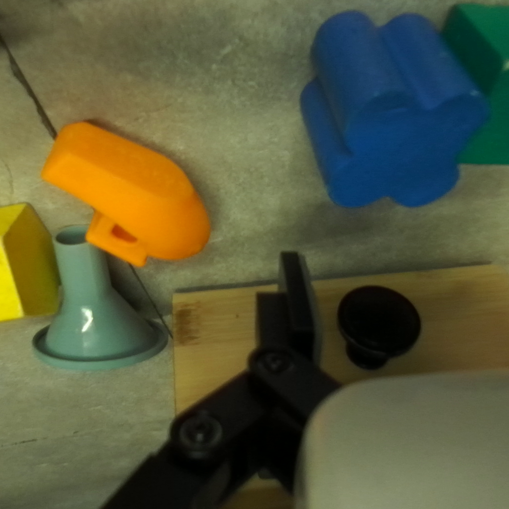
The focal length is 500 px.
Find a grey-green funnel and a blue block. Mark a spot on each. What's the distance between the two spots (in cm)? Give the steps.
Grey-green funnel: at (98, 336), depth ≈ 18.8 cm
Blue block: at (393, 101), depth ≈ 11.5 cm
Difference in the image plane ≈ 11.0 cm
Depth difference = 18.8 − 11.5 = 7.3 cm
Distance = √(difference in the image plane² + depth difference²) = √(11.0² + 7.3²) = 13.2 cm
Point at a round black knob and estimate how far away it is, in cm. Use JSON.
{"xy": [381, 313], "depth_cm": 18.1}
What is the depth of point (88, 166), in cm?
14.3
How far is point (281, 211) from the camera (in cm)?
19.8
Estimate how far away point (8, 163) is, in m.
0.165
